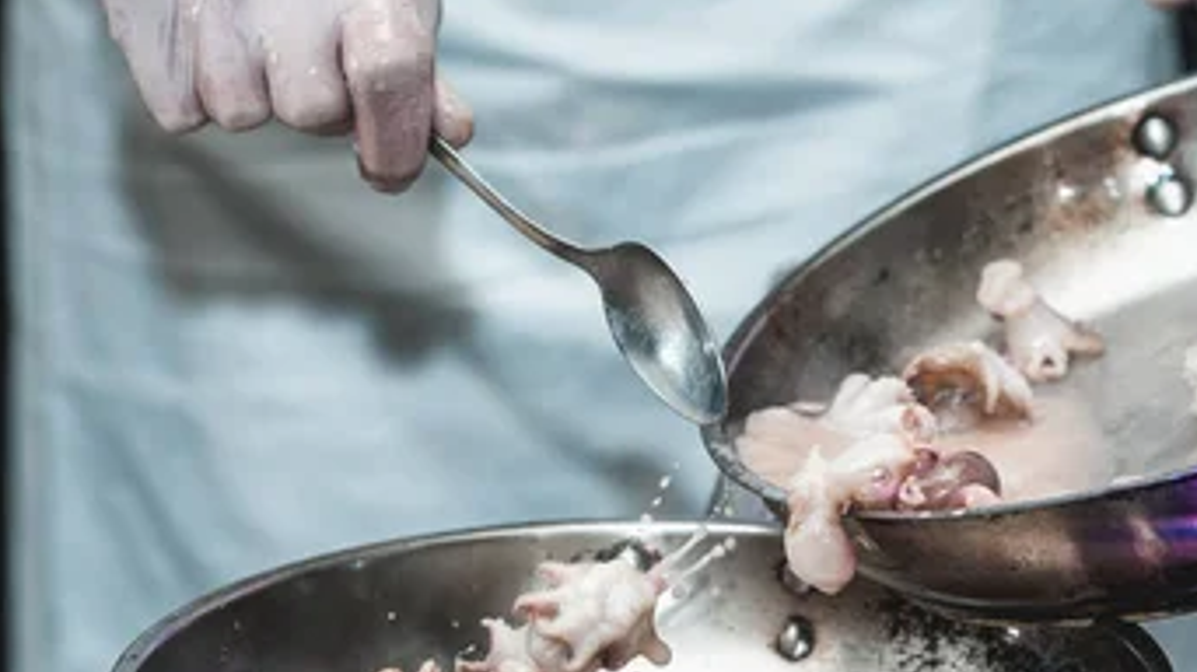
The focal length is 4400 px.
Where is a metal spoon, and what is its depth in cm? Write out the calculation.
Position in the image: (631, 306)
Endpoints: (432, 134), (726, 397)
Size in pixels = √((726 - 432)² + (397 - 134)²) = 394 px
True size ≈ 10.8 cm
Depth = focal length × true size / size in pixels = 4400 × 10.8 / 394 = 120.6 cm
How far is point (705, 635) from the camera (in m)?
1.200
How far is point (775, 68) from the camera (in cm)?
149.4
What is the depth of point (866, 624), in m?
1.190
